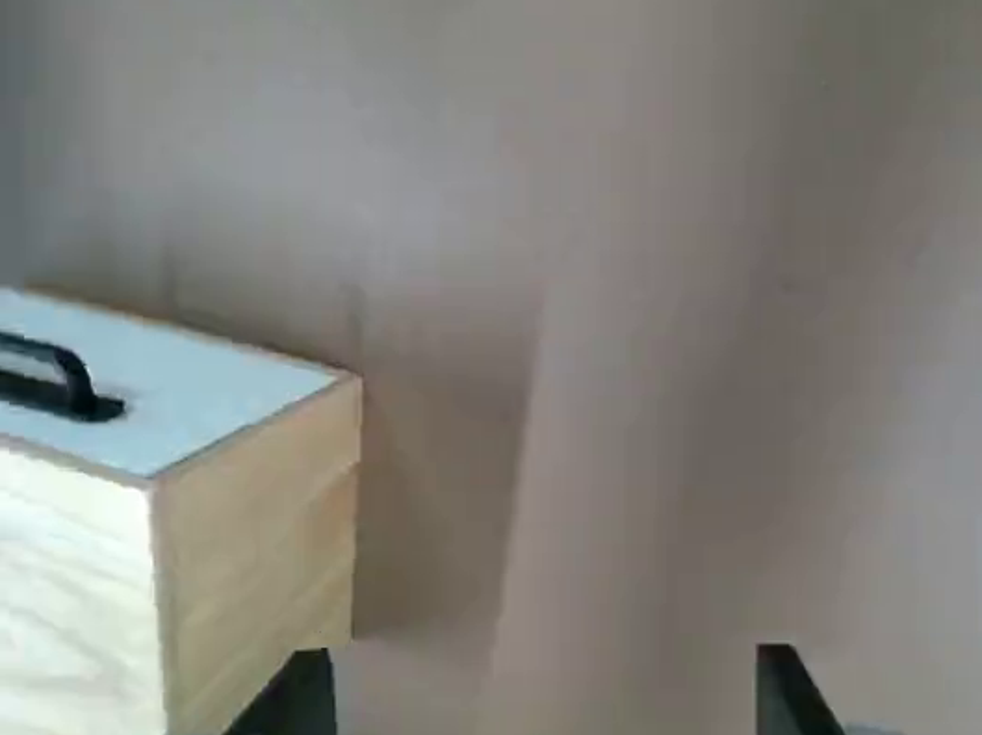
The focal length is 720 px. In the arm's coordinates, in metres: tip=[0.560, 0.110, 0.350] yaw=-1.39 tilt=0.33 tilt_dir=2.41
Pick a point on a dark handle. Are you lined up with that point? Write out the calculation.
Dark handle: at (71, 399)
Spot straight below the gripper: (717, 322)
Gap right in the image ≈ -0.358 m
Gap up in the image ≈ -0.027 m
Image right, in the arm's axes = (cos(yaw), sin(yaw)) = (cos(-1.39), sin(-1.39)) = (0.180, -0.984)
Image up, in the arm's axes = (-sin(yaw), cos(yaw)) = (0.984, 0.180)
Move = gap right × image right + gap up × image up = -0.358 × (0.180, -0.984) + (-0.027) × (0.984, 0.180) = (-0.091, 0.347) m
Target = tip + move = (0.560, 0.110) + (-0.091, 0.347) = (0.469, 0.457) m
Length of the move = √((-0.091)² + 0.347²) = 0.359 m
Lined up (within 0.02 m)? 0.359 ≥ 0.02, so no
